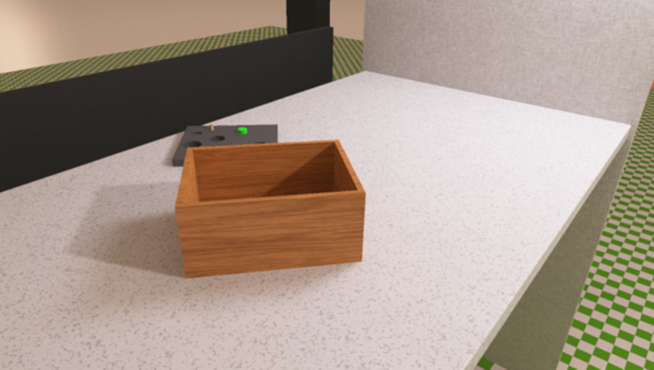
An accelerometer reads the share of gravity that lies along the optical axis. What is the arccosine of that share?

About 62 degrees

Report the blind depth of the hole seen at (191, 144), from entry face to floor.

About 1.1 cm

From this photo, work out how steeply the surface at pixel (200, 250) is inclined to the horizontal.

About 90 degrees

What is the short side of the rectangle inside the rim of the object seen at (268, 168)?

About 14.0 cm

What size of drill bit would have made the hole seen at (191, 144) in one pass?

About 3.4 cm

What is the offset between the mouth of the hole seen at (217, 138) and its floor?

About 0.8 cm

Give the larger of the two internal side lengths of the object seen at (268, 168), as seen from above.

About 18.7 cm

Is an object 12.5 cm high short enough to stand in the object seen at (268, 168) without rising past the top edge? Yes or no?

No

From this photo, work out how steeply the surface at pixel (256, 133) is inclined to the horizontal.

About 0 degrees

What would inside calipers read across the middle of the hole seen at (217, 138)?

About 2.9 cm

